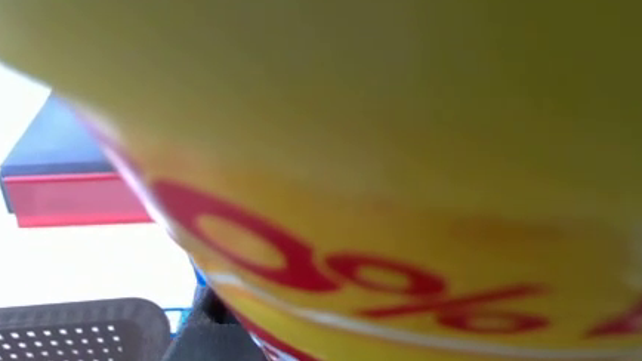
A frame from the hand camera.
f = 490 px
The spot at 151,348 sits 30 cm from the camera.
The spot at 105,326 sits 32 cm from the camera.
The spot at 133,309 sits 32 cm from the camera.
